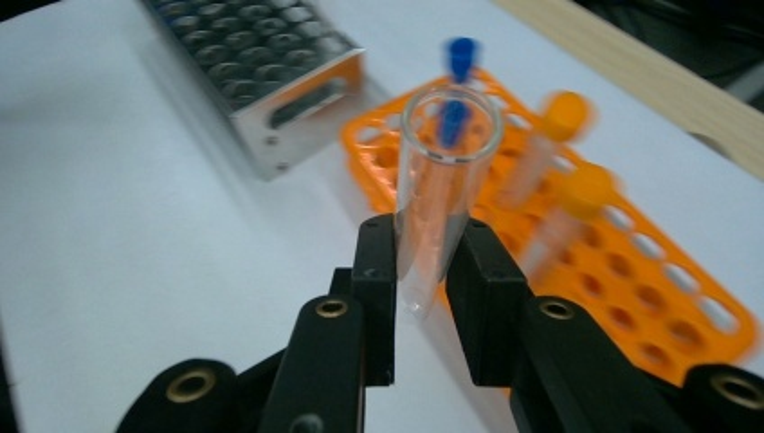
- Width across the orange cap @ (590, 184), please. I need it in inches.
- 0.8 in.
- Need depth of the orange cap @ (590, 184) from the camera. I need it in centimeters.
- 14.4 cm.
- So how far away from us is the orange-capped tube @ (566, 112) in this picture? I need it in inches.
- 6.4 in.
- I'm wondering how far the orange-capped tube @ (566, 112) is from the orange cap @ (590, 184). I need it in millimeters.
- 37 mm.
